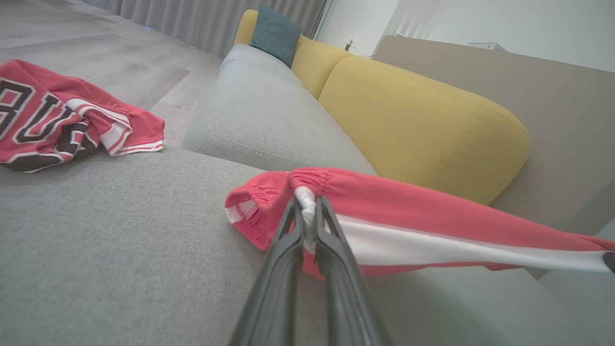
Prompt: If you measured from the camera, would the yellow back cushion at pixel x=423, y=120 or the blue pillow at pixel x=276, y=30 be closer?
A) the yellow back cushion
B) the blue pillow
Response: A) the yellow back cushion

Prompt: If you measured from the camera, would the spot at x=350, y=204 or the spot at x=424, y=49 be closer?
A) the spot at x=350, y=204
B) the spot at x=424, y=49
Response: A) the spot at x=350, y=204

Prompt: If you measured from the camera, would the spot at x=83, y=206 or the spot at x=399, y=291 be closer?
A) the spot at x=83, y=206
B) the spot at x=399, y=291
Response: A) the spot at x=83, y=206

Prompt: If you measured from the camera, would the spot at x=328, y=43 or the spot at x=94, y=184 be closer?
A) the spot at x=328, y=43
B) the spot at x=94, y=184
Response: B) the spot at x=94, y=184

Prompt: What distance separates the spot at x=296, y=13 from the camera?
A) 250.4 inches
B) 121.5 inches
C) 1063.3 inches
D) 516.1 inches
Response: B) 121.5 inches

Prompt: What is the Euclidean distance between the blue pillow at pixel x=276, y=30 and the yellow back cushion at pixel x=423, y=120?
A) 86.1 inches
B) 178.1 inches
Response: A) 86.1 inches

Prompt: what is distance between the spot at x=350, y=204 and the spot at x=296, y=13
A) 257.4 inches
B) 147.7 inches
Response: B) 147.7 inches

